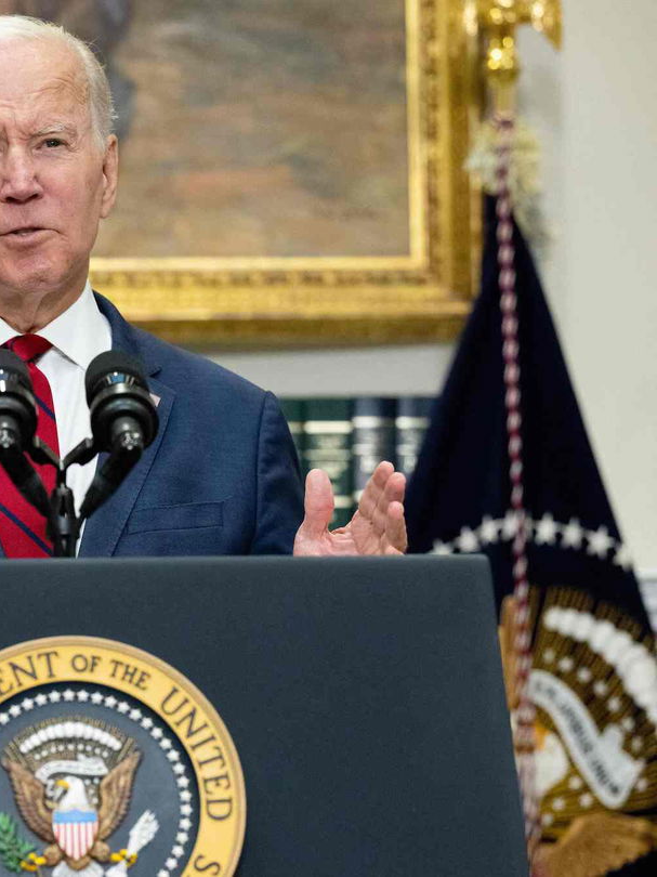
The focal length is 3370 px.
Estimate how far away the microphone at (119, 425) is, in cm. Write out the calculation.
Edges: (102, 353), (93, 514)
Physical span across the view: about 13.9 cm
Apparent span = sqrt((102 - 93)^2 + (514 - 353)^2) = 161 px
Depth = focal length * physical span / apparent span = 3370 * 13.9 / 161 = 291.0 cm
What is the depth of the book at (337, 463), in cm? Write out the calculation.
Edges: (332, 397), (334, 527)
Physical span across the view: about 30.9 cm
Apparent span = sqrt((334 - 332)^2 + (527 - 397)^2) = 130 px
Depth = focal length * physical span / apparent span = 3370 * 30.9 / 130 = 801.0 cm
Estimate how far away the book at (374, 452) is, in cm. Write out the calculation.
Edges: (360, 397), (360, 498)
Physical span across the view: about 24.0 cm
Apparent span = 498 - 397 = 101 px
Depth = focal length * physical span / apparent span = 3370 * 24.0 / 101 = 800.8 cm
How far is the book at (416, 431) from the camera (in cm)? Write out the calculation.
Edges: (424, 396), (400, 471)
Physical span across the view: about 19.0 cm
Apparent span = sqrt((424 - 400)^2 + (471 - 396)^2) = 79 px
Depth = focal length * physical span / apparent span = 3370 * 19.0 / 79 = 810.5 cm
